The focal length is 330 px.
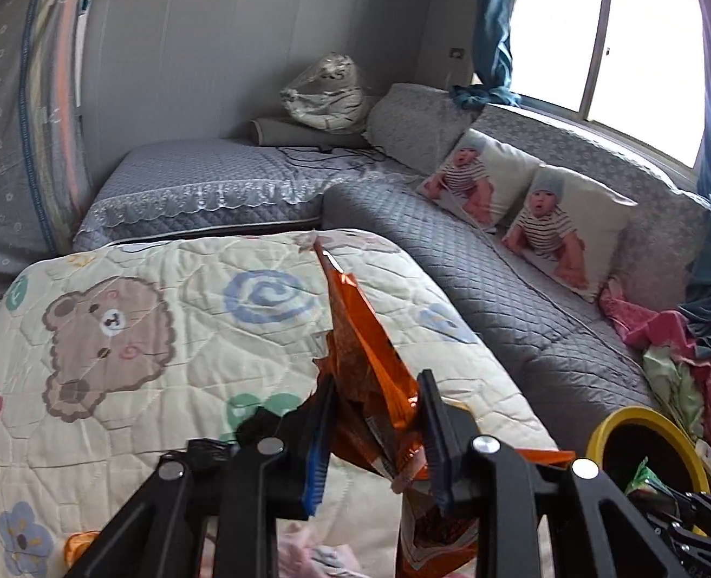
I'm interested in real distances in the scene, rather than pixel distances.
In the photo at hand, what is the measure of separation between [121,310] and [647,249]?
1336mm

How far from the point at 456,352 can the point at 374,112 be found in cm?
198.2

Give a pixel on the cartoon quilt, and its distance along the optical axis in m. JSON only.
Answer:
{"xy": [132, 356], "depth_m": 0.300}

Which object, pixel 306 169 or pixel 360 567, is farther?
pixel 306 169

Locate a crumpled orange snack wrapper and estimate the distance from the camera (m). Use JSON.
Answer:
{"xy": [371, 361], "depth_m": 0.102}

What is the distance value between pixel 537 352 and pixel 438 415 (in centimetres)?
63.4

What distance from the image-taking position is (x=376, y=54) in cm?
193.2

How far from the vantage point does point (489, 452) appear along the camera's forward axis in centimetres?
6.8

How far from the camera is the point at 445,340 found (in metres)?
0.380

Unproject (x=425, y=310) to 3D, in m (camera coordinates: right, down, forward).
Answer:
(0.090, 0.027, 0.424)

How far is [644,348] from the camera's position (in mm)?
622

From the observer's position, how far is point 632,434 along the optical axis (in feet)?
1.104

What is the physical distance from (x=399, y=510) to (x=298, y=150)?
1.787m

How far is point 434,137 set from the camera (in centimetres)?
154.3

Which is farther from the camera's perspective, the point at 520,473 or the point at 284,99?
the point at 284,99

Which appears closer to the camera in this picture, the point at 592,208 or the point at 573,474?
the point at 573,474

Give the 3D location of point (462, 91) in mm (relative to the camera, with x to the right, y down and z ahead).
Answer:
(549, -1061, 1483)

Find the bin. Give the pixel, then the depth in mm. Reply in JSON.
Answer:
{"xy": [641, 418], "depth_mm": 330}

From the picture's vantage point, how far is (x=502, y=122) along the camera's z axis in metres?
1.283

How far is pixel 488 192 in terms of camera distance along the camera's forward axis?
43.95 inches
